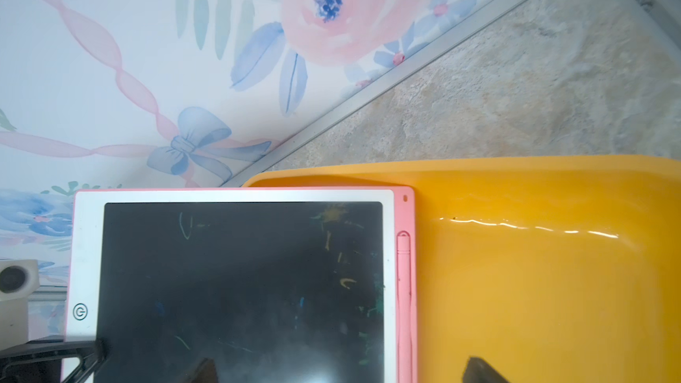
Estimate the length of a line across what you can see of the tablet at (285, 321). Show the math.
Real span ~ 26.1 cm
Endpoints: (66, 321), (415, 321)
Span in pixels = 415 - 66 = 349 px
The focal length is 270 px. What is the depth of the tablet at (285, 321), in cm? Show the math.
Depth = focal length * real span / span in pixels = 270 * 26.1 / 349 = 20.2 cm
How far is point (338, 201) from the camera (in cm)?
19.4
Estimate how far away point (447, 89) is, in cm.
26.5
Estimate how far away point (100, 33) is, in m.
0.242
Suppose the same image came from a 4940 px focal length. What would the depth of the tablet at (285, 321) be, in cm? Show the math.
Depth = focal length * real span / span in pixels = 4940 * 26.1 / 349 = 369.4 cm
